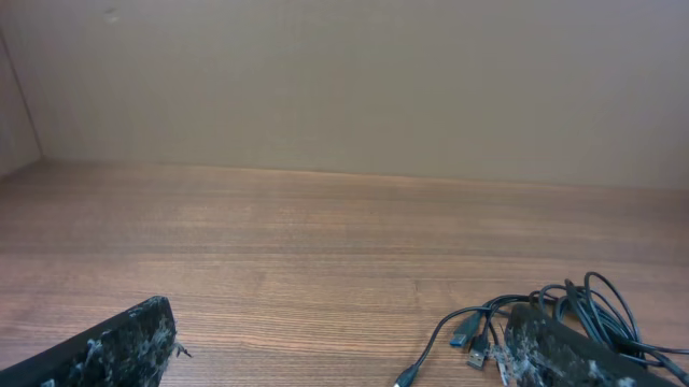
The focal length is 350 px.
How far above or below the gripper's pointing line does the smaller plug located at x=465, y=332 sit in the in-hand camera?
a: 17.7 centimetres down
b: 17.7 centimetres up
a: 17.7 centimetres down
What lateral offset separates the smaller plug located at x=465, y=332 from the gripper's fingertips?
a: 10.9 centimetres to the right
b: 10.9 centimetres to the left
a: 10.9 centimetres to the right
the depth at the smaller plug located at x=465, y=332?
a: 68.6 centimetres
b: 31.2 centimetres
b: 31.2 centimetres
